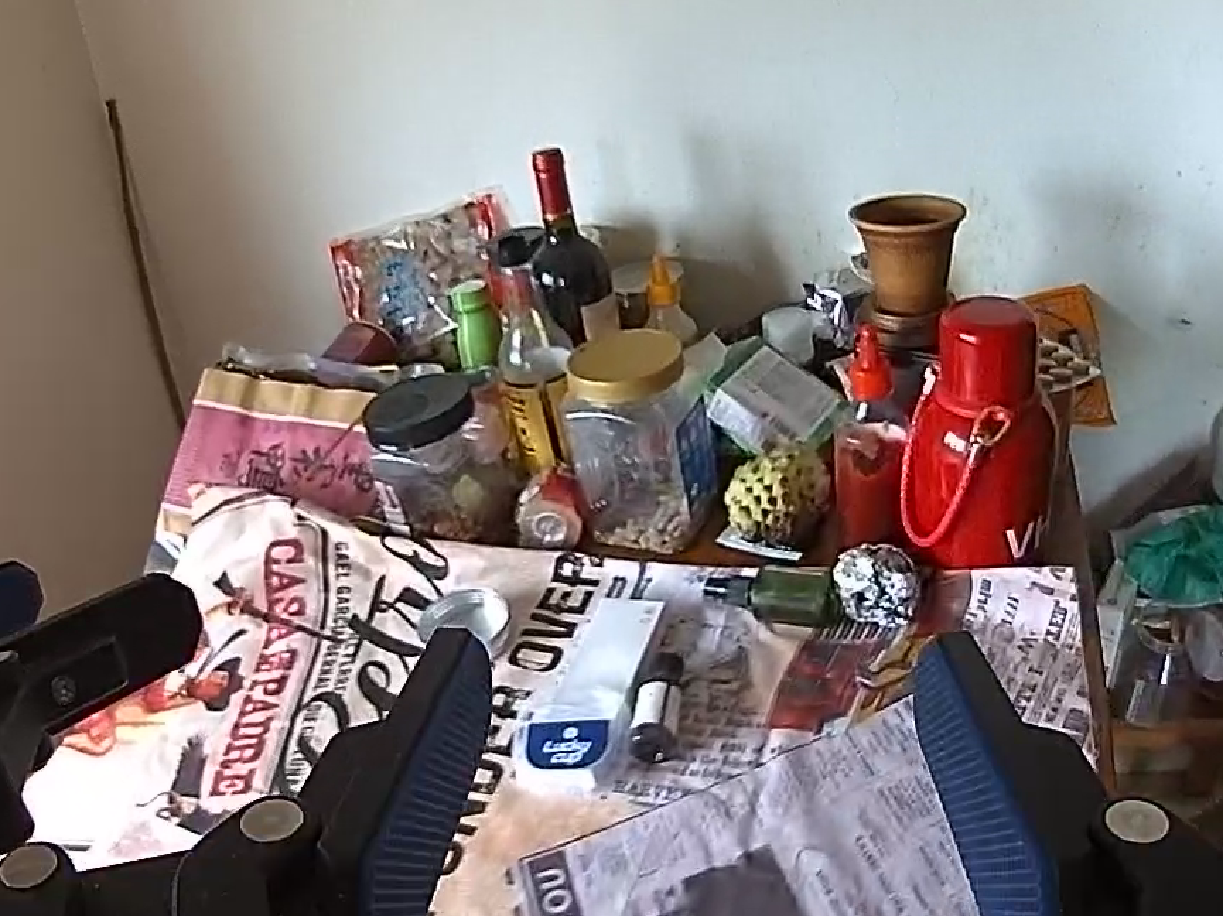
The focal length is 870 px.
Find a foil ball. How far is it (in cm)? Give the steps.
Pixel: (880, 587)
Edges: (834, 586), (921, 586)
Span in the image = 921 - 834 = 87 px
Physical span ≈ 5.6 cm
Distance from the camera = focal length * physical span / span in the image = 870 * 5.6 / 87 = 56.0 cm
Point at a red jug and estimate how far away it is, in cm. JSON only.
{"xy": [974, 478], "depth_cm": 51.0}
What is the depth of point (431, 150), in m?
0.868
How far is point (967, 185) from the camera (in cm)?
75.7
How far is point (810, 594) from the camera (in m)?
0.560
